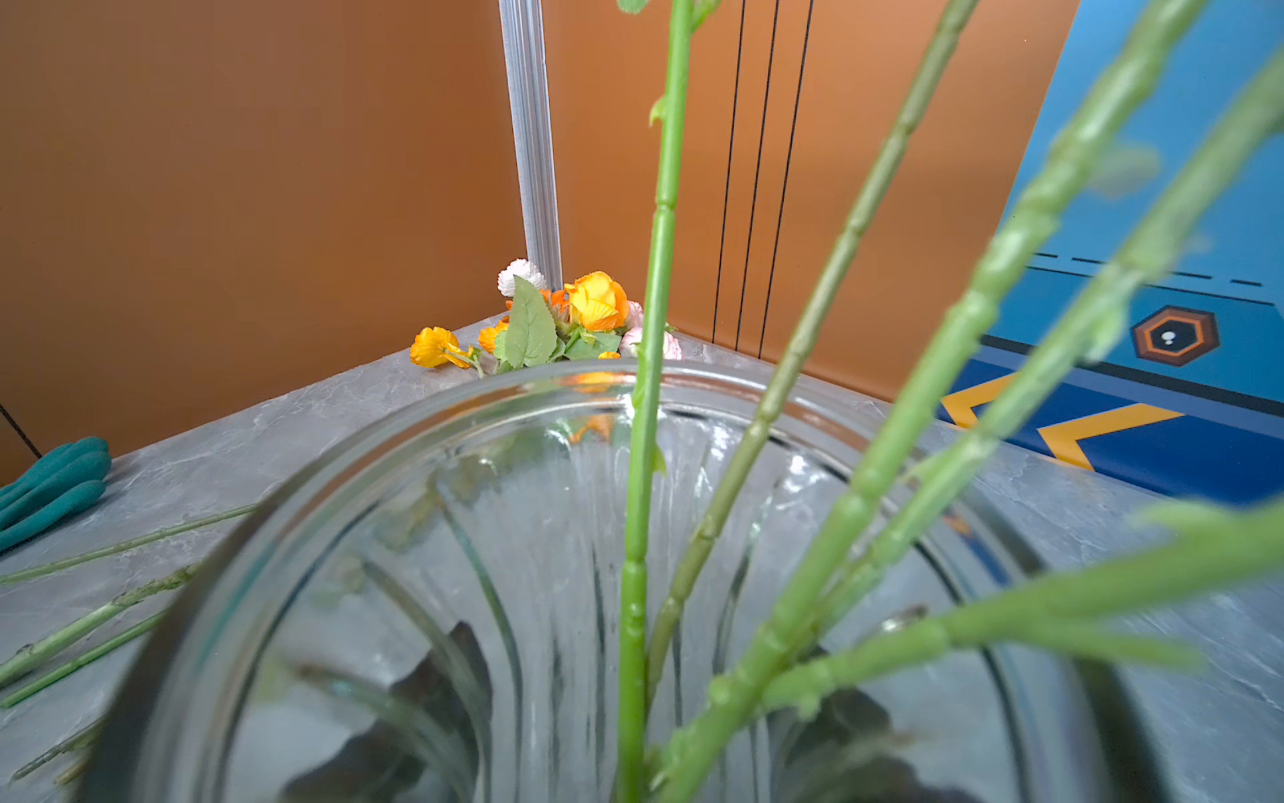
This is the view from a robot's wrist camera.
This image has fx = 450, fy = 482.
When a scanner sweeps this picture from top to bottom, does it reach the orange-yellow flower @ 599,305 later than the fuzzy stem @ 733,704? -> No.
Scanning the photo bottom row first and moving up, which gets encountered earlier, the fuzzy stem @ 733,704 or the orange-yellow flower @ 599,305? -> The fuzzy stem.
